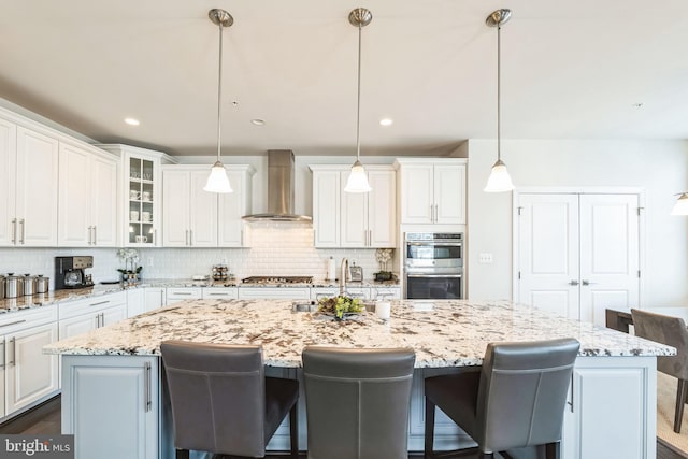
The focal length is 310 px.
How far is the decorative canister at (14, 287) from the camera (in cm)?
269.1
